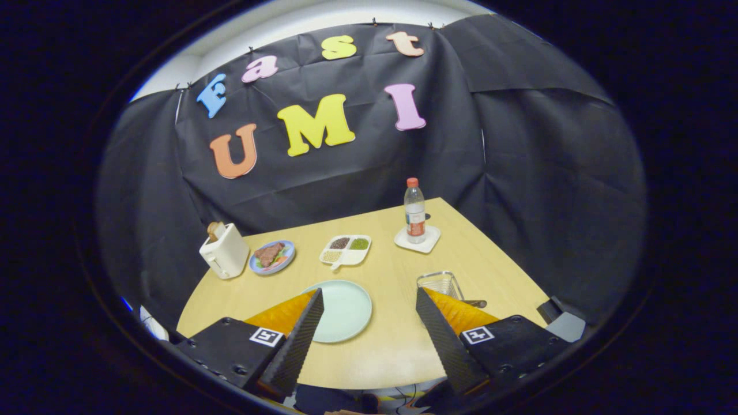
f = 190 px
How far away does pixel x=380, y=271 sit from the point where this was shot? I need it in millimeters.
The camera is separated from pixel x=380, y=271 by 486 mm.
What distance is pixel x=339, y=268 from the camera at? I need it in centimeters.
Relative to the camera, pixel x=339, y=268 sits at a depth of 52.4 cm.
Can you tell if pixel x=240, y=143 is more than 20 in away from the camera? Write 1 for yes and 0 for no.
1
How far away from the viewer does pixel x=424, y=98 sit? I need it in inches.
The distance between the lens and pixel x=424, y=98 is 30.9 in.
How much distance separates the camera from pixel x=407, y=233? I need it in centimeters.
In this image, the depth of pixel x=407, y=233 is roughly 57.3 cm.
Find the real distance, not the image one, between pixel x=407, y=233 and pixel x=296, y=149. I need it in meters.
The distance from pixel x=407, y=233 to pixel x=296, y=149 is 0.698 m.
